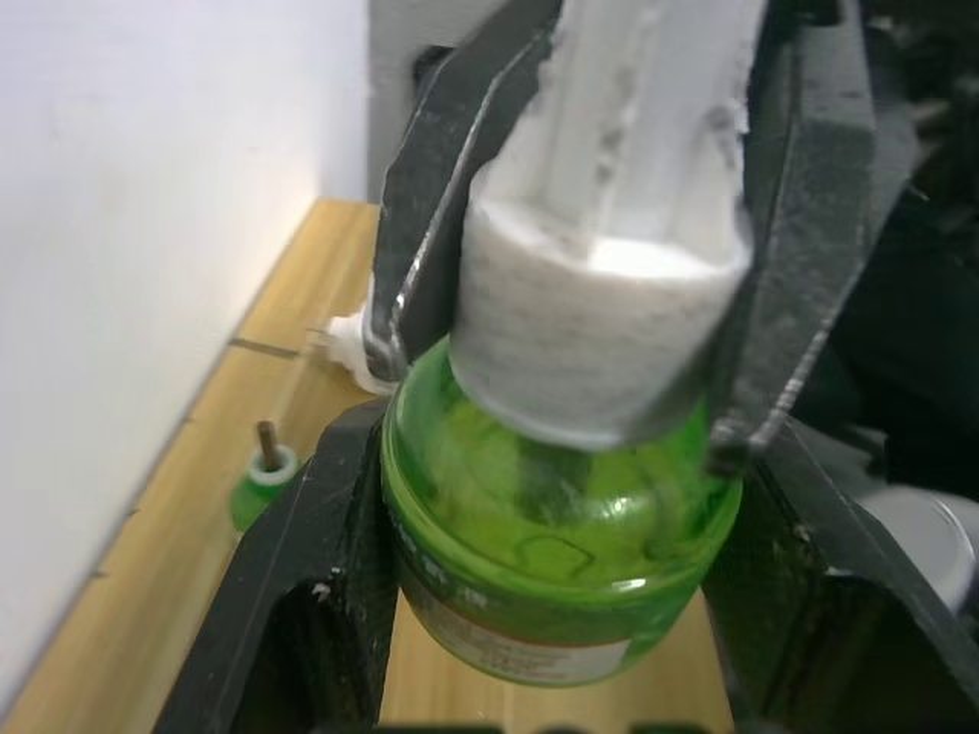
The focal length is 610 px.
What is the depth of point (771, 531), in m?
0.07
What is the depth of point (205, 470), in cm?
34.5
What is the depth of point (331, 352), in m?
0.41
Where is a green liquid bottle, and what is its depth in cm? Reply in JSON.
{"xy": [551, 568], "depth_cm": 5.9}
